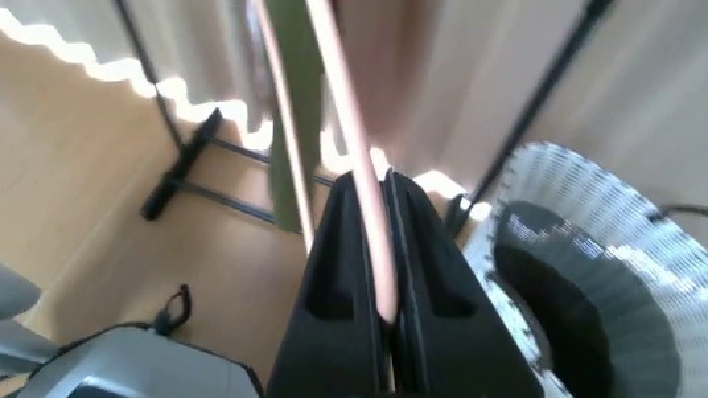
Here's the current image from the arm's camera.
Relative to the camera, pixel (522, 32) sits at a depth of 79.3 cm.
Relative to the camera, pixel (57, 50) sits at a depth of 124.9 cm.
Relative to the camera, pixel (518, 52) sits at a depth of 83.4 cm.
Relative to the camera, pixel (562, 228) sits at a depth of 87.5 cm.
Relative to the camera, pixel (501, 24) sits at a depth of 79.5 cm.
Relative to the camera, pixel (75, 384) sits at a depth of 66.6 cm.
